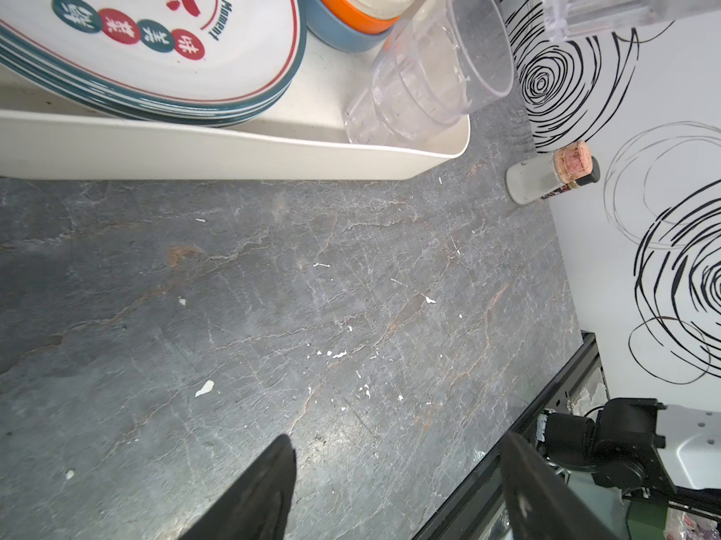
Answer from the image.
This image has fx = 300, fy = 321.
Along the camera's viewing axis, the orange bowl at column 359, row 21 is 0.259 metres out.
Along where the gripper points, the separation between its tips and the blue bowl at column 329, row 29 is 0.265 metres.
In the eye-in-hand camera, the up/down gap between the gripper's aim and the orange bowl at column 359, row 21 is 0.154 metres up.
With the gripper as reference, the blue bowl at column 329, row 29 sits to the left.
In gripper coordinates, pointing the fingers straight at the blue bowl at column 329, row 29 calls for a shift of 0.057 metres left and 0.149 metres up.
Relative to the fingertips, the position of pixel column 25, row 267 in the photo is higher.
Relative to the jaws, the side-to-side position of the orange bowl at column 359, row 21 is 0.031 metres left.
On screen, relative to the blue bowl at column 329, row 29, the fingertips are lower.
